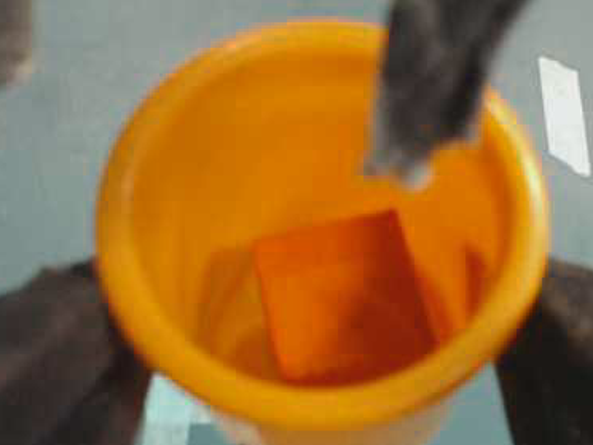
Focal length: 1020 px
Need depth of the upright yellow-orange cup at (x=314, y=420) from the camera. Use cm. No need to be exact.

10 centimeters

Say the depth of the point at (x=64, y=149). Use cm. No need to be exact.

30 centimeters

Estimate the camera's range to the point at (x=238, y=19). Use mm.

324 millimeters

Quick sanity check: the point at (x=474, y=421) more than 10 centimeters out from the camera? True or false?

true

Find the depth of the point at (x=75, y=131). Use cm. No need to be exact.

31 centimeters

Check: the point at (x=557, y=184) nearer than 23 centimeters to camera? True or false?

false

